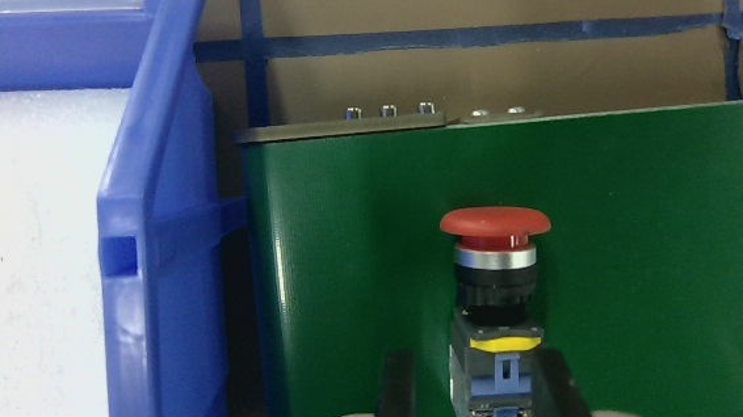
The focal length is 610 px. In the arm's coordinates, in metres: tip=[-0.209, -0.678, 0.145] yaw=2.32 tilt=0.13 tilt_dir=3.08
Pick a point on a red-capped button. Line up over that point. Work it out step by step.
Red-capped button: pixel (486, 227)
Where the gripper would land: (439, 319)
Error right in the picture ~ 0.015 m
Error up in the picture ~ 0.037 m
Picture right, in the arm's axes = (cos(yaw), sin(yaw)) = (cos(2.32), sin(2.32)) = (-0.681, 0.732)
Picture up, in the arm's axes = (-sin(yaw), cos(yaw)) = (-0.732, -0.681)
Move = error right * picture right + error up * picture up = 0.015 * (-0.681, 0.732) + 0.037 * (-0.732, -0.681) = (-0.037, -0.014) m
Goal = tip + move = (-0.209, -0.678) + (-0.037, -0.014) = (-0.246, -0.692) m
Distance to move = sqrt((-0.037)**2 + (-0.014)**2) = 0.040 m
Already lined up (within 0.02 m)? 0.040 >= 0.02, so no
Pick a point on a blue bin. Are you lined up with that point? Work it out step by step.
Blue bin: pixel (95, 36)
Where the gripper would land: (439, 319)
Error right in the picture ~ -0.129 m
Error up in the picture ~ 0.109 m
Picture right, in the arm's axes = (cos(yaw), sin(yaw)) = (cos(2.32), sin(2.32)) = (-0.681, 0.732)
Picture up, in the arm's axes = (-sin(yaw), cos(yaw)) = (-0.732, -0.681)
Move = error right * picture right + error up * picture up = -0.129 * (-0.681, 0.732) + 0.109 * (-0.732, -0.681) = (0.008, -0.169) m
Goal = tip + move = (-0.209, -0.678) + (0.008, -0.169) = (-0.201, -0.847) m
Distance to move = sqrt(0.008**2 + (-0.169)**2) = 0.169 m
Lined up (within 0.02 m)? 0.169 >= 0.02, so no
